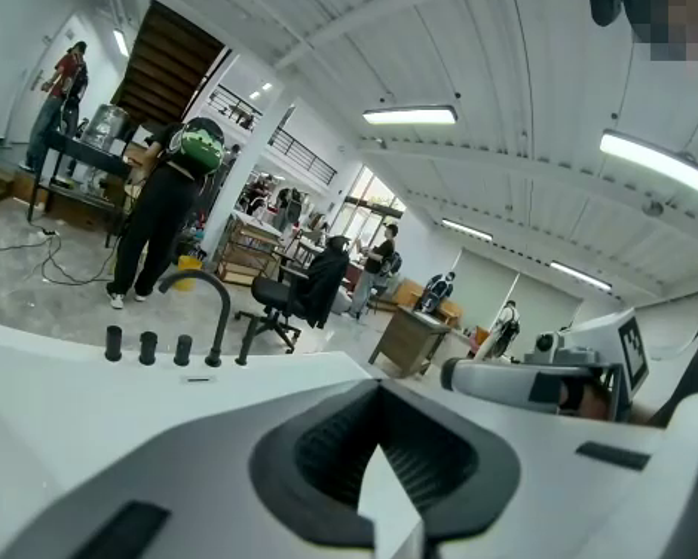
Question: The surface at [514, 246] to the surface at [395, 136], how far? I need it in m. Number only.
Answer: 2.895

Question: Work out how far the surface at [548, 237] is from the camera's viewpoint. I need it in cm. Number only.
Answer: 290.0

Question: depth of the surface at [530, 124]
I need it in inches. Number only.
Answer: 54.3

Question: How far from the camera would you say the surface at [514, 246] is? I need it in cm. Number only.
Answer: 348.4

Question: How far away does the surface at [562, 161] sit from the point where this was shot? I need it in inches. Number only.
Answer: 58.5

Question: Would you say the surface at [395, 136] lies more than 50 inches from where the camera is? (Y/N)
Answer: Y.

